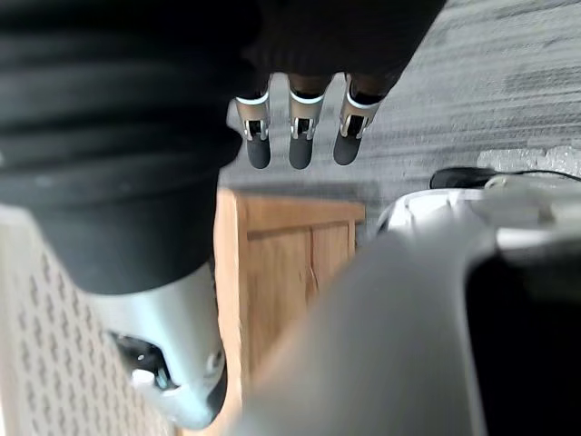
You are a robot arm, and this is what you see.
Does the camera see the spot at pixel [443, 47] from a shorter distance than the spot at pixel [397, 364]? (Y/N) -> N
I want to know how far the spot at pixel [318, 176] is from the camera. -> 66.5 cm
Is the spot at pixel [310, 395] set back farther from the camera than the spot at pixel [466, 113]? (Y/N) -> N
